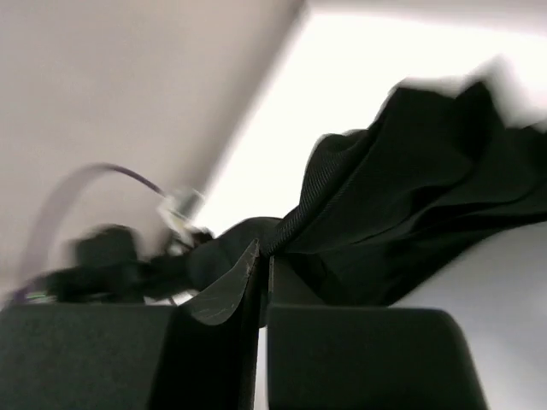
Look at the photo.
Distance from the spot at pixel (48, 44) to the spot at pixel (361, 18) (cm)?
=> approximately 54.0 centimetres
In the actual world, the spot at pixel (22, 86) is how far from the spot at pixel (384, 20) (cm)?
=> approximately 61.9 centimetres
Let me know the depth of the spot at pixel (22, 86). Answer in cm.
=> approximately 53.7 centimetres
